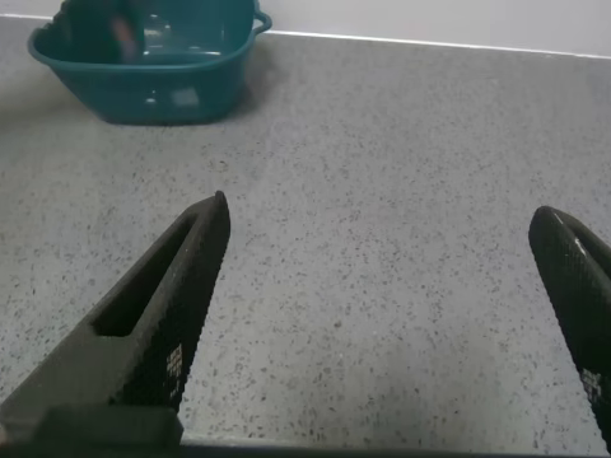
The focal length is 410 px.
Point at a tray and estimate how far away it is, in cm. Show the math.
Pixel: (149, 76)
Edges: (41, 62), (245, 62)
Apparent size = 245 − 41 = 204 px
Real size ≈ 17.2 cm
Distance from the camera = focal length × real size ÷ apparent size = 410 × 17.2 ÷ 204 = 34.6 cm
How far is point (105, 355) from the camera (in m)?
0.069
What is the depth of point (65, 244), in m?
0.321
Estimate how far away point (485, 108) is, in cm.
47.8
